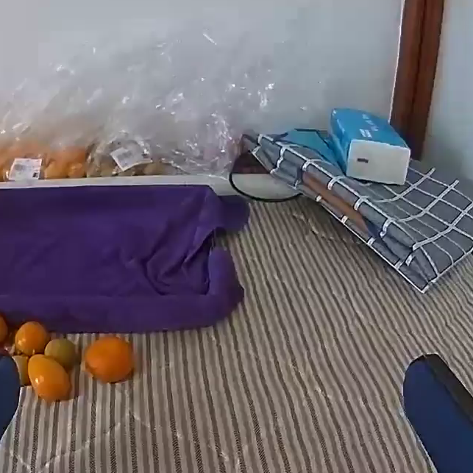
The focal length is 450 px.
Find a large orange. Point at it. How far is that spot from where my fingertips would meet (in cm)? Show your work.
Where the fingertips would meet: at (214, 350), depth ~ 12.9 cm
Large orange: at (107, 357), depth ~ 35.6 cm
Ahead = object depth - fingertip depth = 35.6 - 12.9 = 22.7 cm
Right of the fingertips ~ -8.7 cm
Down from the fingertips ~ 7.2 cm
Total distance = sqrt(ahead**2 + right**2 + down**2) = sqrt(22.7**2 + (-8.7)**2 + 7.2**2) = 25.4 cm
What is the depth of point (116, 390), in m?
0.357
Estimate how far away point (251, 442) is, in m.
0.318
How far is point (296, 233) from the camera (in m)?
0.547
